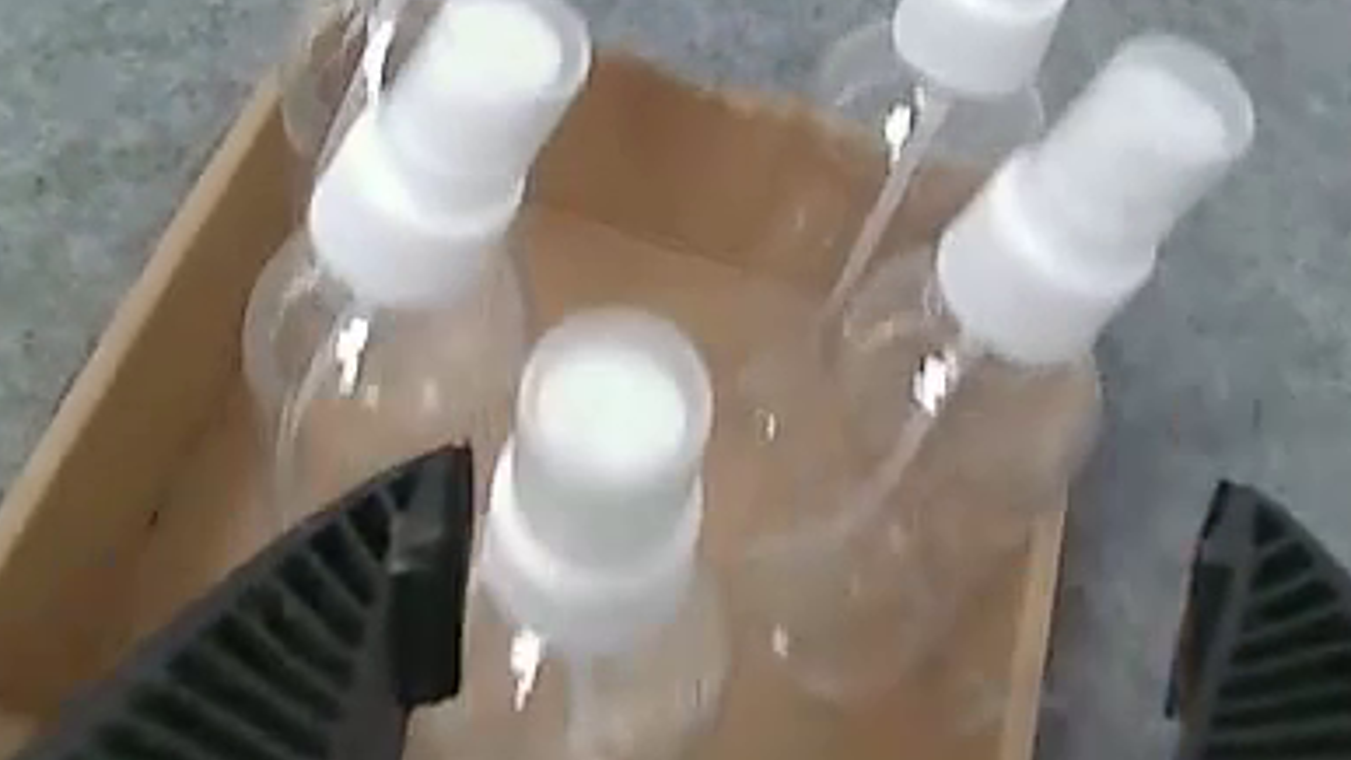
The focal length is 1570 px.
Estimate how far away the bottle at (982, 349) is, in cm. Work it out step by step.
Real span ≈ 3.7 cm
Edges: (886, 266), (1088, 440)
Apparent span = √((1088 - 886)² + (440 - 266)²) = 267 px
Distance = focal length · real span / apparent span = 1570 · 3.7 / 267 = 21.8 cm
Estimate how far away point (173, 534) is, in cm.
28.8
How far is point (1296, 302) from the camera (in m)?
0.360
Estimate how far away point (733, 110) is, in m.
0.318
